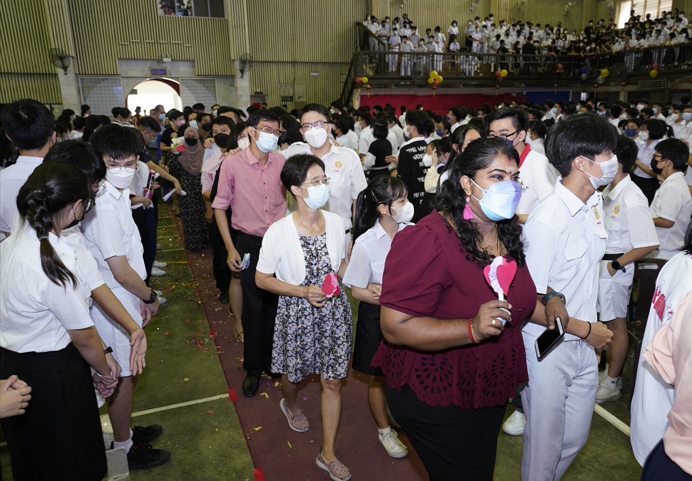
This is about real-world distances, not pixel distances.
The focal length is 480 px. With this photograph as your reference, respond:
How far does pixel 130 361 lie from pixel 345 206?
2.15 meters

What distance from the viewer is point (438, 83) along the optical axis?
16.9 meters

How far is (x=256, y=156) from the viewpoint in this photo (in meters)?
3.54

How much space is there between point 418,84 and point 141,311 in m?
15.9

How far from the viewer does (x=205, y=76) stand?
16844 millimetres

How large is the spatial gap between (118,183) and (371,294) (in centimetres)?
149

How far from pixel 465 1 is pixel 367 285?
2056cm

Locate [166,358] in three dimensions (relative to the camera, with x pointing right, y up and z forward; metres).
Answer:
(-1.51, -0.99, 4.06)

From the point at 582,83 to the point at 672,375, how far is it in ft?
67.3

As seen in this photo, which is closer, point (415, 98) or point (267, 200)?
point (267, 200)

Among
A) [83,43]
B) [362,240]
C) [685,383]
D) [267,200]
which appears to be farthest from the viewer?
[83,43]

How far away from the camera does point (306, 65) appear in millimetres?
17953

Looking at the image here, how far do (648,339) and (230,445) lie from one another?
2.38m

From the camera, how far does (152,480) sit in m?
2.70

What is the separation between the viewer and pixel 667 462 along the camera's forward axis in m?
1.34

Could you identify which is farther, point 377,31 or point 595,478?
point 377,31

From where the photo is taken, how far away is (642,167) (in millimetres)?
6348

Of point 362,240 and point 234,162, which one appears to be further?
point 234,162

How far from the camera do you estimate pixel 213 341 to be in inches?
171

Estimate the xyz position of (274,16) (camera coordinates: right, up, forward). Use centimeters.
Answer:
(-256, 799, 1723)

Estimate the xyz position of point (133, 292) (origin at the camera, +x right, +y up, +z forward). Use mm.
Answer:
(-1083, -266, 2459)

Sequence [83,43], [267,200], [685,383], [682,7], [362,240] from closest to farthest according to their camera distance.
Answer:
1. [685,383]
2. [362,240]
3. [267,200]
4. [83,43]
5. [682,7]

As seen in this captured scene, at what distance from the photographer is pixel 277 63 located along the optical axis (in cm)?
1753
